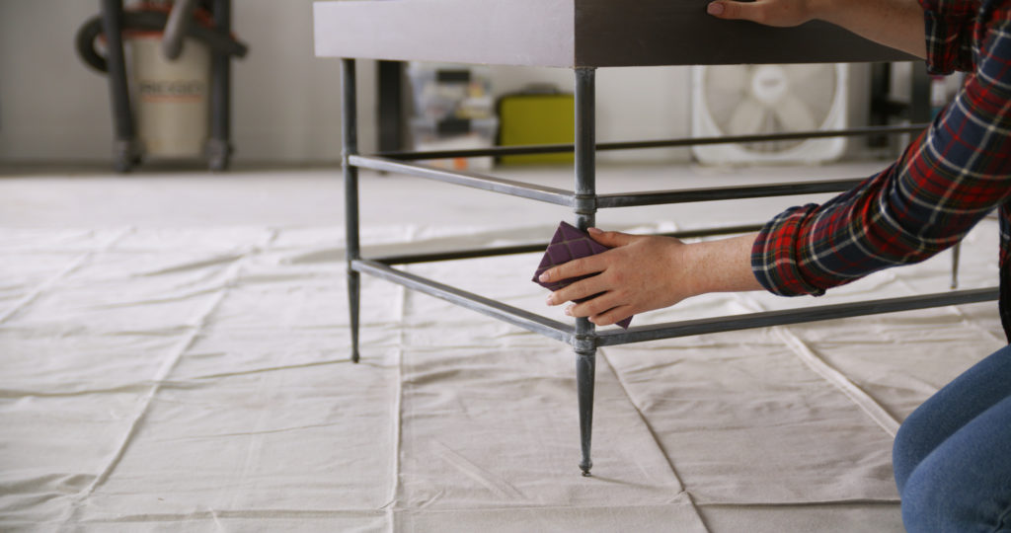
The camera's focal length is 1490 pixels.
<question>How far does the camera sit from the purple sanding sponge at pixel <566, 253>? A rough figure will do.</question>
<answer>6 feet</answer>
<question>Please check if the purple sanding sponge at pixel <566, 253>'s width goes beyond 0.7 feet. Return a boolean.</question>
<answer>false</answer>
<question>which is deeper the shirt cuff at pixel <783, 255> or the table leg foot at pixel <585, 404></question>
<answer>the table leg foot</answer>
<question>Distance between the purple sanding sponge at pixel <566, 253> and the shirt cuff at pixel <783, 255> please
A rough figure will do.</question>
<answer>1 foot</answer>
